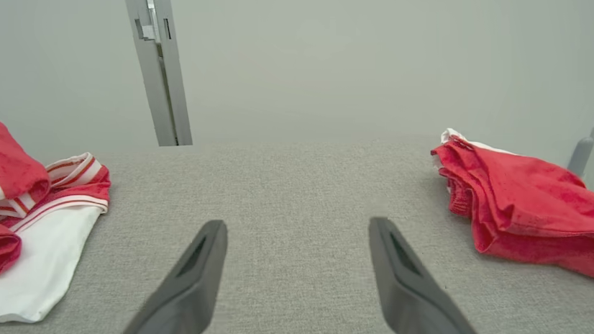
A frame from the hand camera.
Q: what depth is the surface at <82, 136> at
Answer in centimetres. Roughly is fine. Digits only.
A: 77
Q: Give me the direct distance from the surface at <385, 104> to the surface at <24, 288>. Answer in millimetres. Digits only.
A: 723
